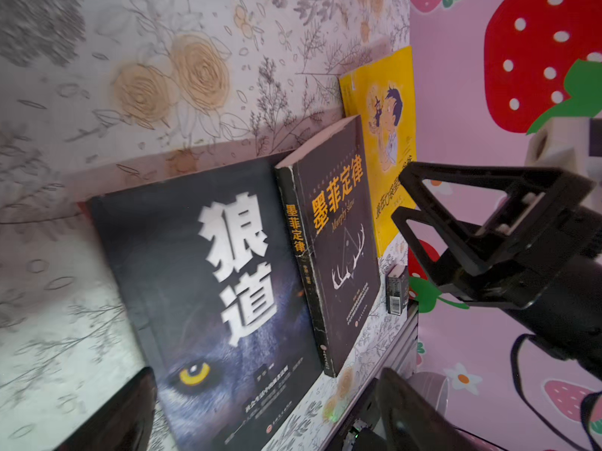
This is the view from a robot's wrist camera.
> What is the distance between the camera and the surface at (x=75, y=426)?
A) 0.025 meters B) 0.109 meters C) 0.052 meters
B) 0.109 meters
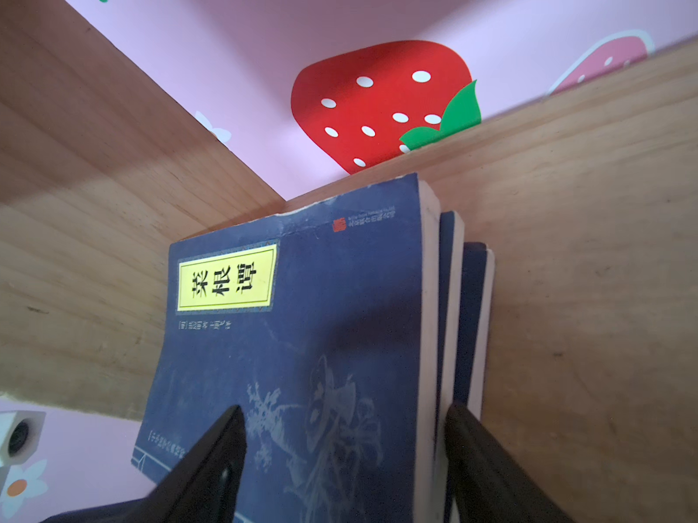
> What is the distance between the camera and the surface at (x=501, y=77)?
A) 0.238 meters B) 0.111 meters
A) 0.238 meters
